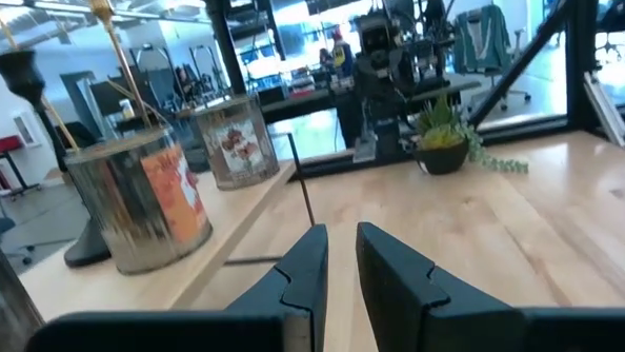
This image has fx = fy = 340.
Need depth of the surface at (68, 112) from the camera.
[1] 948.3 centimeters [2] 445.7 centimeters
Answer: [2]
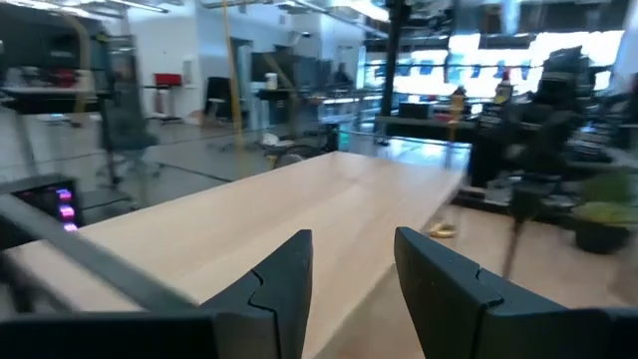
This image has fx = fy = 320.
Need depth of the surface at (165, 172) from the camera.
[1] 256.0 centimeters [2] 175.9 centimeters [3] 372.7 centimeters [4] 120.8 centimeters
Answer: [3]
